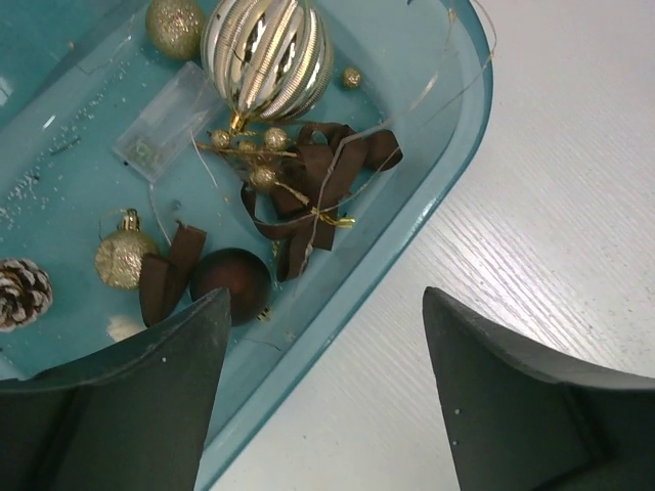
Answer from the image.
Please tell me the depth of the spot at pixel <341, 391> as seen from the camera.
approx. 10.5 in

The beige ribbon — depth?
I can't tell, because I don't see any beige ribbon.

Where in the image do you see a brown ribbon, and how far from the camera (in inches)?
<317, 179>, 9.3 in

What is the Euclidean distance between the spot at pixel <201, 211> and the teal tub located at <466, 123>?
approx. 6.8 in

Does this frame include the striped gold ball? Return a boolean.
true

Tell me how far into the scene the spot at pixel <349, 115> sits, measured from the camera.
approx. 10.6 in

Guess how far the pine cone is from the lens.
approx. 9.0 in

